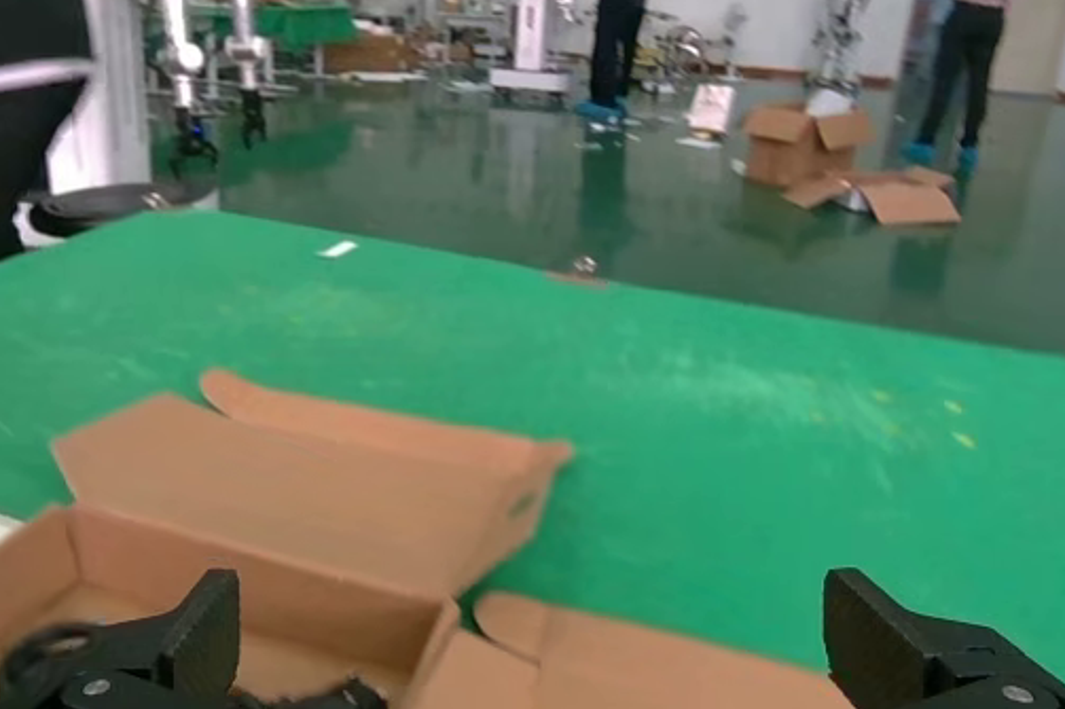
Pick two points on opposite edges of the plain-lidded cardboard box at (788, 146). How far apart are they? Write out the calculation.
Actual size ≈ 46.3 cm
Endpoints: (750, 146), (858, 146)
Apparent size = 858 - 750 = 108 px
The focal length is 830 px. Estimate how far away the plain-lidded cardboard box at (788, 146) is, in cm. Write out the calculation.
Depth = focal length · actual size / apparent size = 830 · 46.3 / 108 = 355.8 cm
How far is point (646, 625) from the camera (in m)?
0.46
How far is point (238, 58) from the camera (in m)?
2.97
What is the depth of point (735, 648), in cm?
44.4
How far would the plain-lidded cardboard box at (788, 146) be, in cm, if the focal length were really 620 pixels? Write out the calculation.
Depth = focal length · actual size / apparent size = 620 · 46.3 / 108 = 265.8 cm
